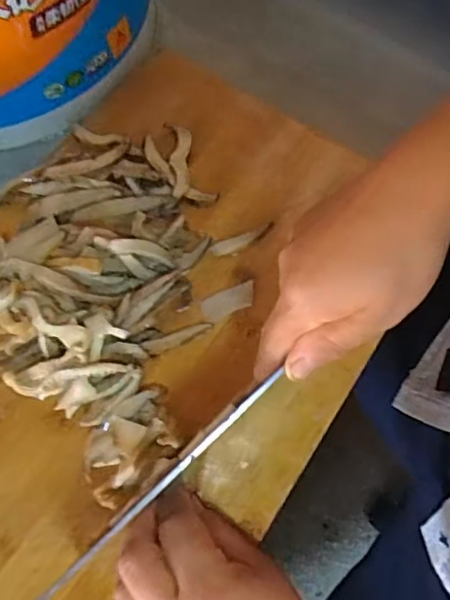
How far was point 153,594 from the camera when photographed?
297mm

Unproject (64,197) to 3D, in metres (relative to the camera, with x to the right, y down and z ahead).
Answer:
(-0.110, -0.077, 0.412)

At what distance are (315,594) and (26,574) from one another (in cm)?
75.9

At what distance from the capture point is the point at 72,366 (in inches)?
14.95

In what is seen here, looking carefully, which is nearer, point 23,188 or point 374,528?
point 23,188

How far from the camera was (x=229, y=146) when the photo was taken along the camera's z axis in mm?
439

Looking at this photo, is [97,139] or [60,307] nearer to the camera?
[60,307]

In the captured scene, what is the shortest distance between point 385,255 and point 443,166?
0.050 m

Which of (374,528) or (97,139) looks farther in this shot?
(374,528)

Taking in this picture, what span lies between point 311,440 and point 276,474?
29 mm

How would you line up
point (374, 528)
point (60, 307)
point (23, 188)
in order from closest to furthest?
1. point (60, 307)
2. point (23, 188)
3. point (374, 528)

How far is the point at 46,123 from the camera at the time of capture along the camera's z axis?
47.1cm

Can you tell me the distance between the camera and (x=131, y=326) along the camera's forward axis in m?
0.385

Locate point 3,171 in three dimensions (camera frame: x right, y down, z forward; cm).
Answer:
(-17.4, -11.0, 47.7)

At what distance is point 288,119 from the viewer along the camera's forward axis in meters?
0.441

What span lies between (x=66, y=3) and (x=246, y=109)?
0.150m

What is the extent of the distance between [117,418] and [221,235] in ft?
0.462

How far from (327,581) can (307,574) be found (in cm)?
3.5

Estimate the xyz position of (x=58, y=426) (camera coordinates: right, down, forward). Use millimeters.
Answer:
(-99, 74, 383)

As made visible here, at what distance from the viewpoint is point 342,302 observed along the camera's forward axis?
0.806ft

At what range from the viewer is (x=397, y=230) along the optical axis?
0.772 ft

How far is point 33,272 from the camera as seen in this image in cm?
38.4

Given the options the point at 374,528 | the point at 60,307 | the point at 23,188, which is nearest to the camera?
the point at 60,307
